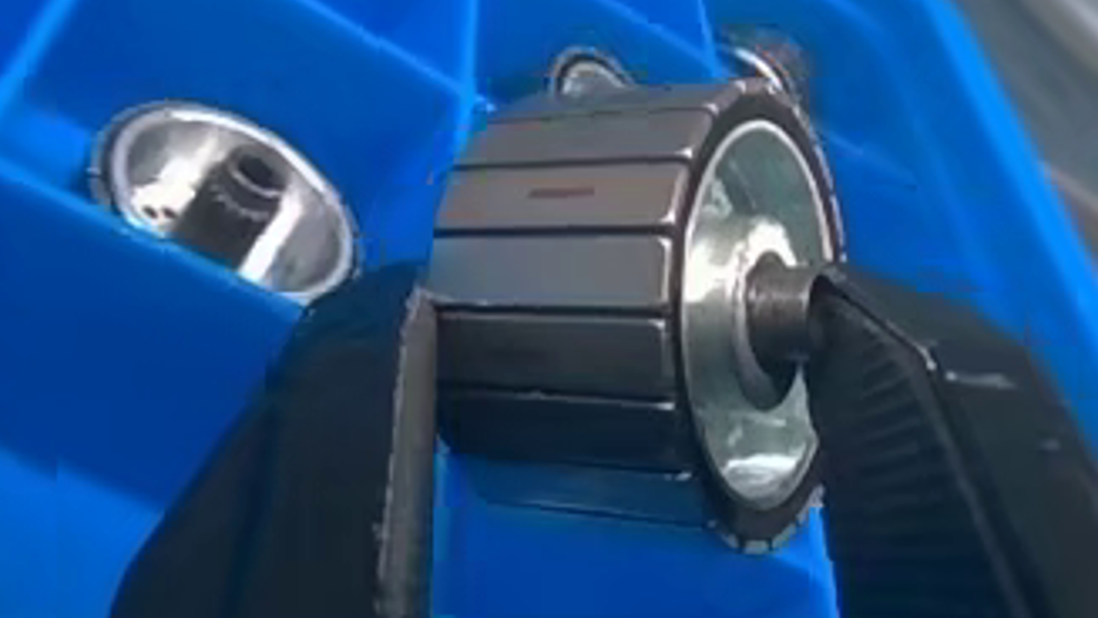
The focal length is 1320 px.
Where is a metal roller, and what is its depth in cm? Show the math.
Location: (602, 223)
Opposite edges: (609, 512), (651, 87)
Size in the image = √((651 − 609)² + (512 − 87)²) = 427 px
Actual size ≈ 3.2 cm
Distance from the camera = focal length × actual size / size in the image = 1320 × 3.2 / 427 = 9.9 cm
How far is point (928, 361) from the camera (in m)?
0.08
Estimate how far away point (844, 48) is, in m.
0.28
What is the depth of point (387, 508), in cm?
6.7
